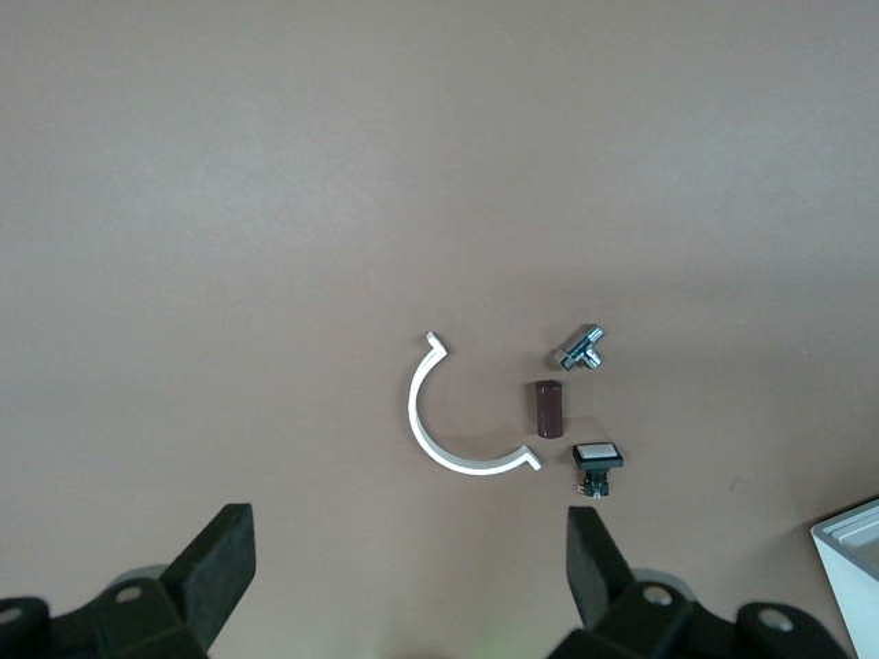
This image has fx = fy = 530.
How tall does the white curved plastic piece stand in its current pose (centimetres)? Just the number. 2.1
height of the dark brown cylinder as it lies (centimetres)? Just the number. 2.6
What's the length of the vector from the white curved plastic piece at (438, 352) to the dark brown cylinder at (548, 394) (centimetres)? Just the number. 13.1
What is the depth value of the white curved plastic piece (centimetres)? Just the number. 58.7
